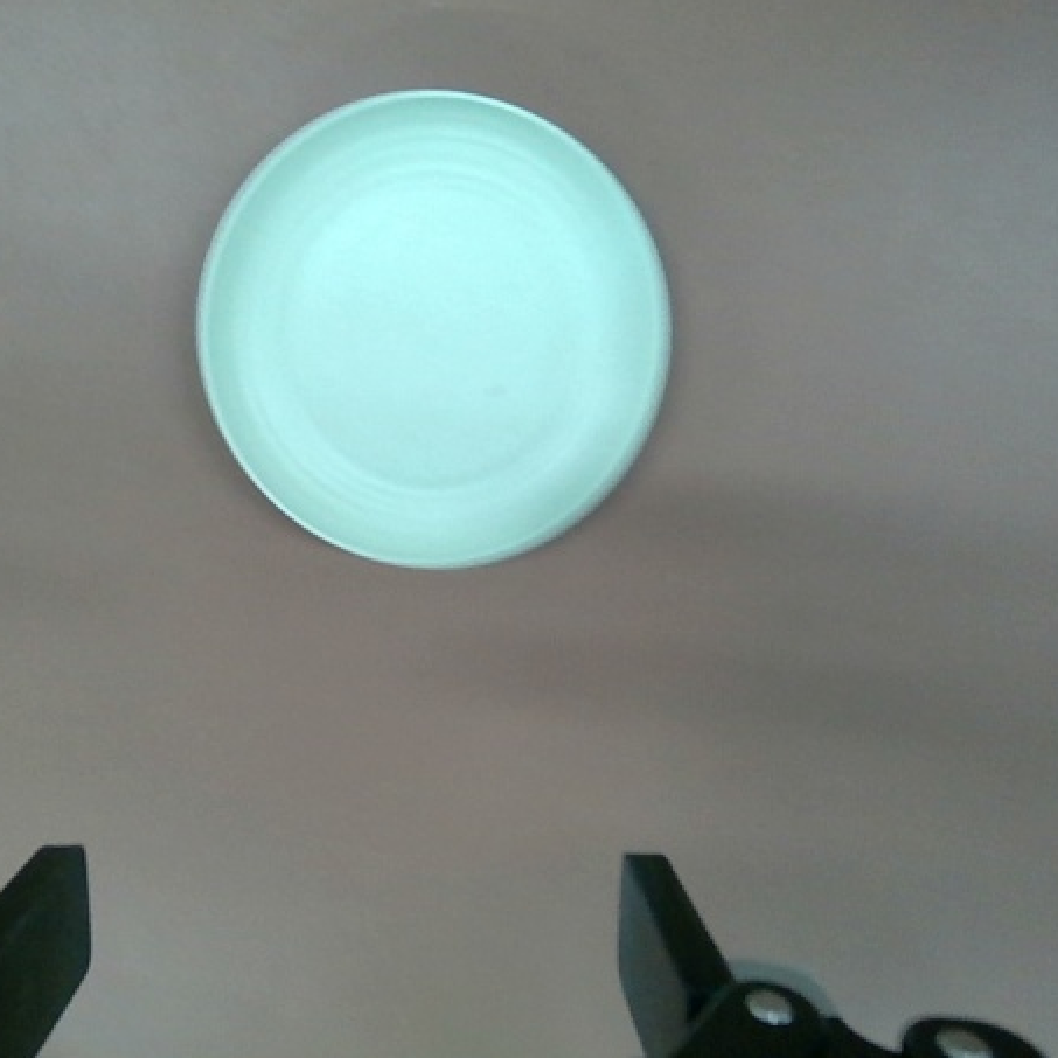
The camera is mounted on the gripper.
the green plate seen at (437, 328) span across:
23.0 centimeters.
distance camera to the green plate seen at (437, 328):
45.6 centimeters.
